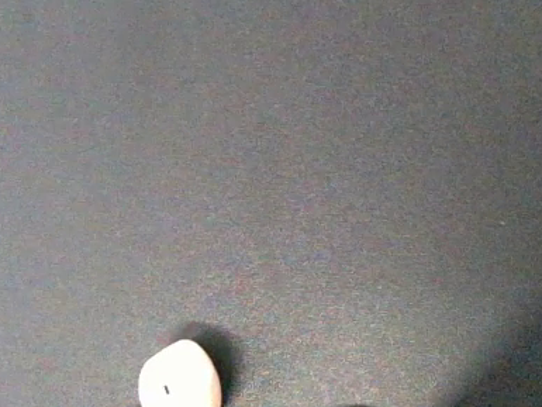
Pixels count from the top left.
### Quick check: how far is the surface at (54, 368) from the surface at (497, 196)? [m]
0.114 m

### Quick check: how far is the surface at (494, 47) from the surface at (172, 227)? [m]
0.076 m

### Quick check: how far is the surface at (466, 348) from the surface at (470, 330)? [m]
0.003 m

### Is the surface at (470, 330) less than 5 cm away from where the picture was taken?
no

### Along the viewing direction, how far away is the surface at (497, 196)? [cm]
9.7 cm

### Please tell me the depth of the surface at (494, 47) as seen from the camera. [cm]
9.6 cm

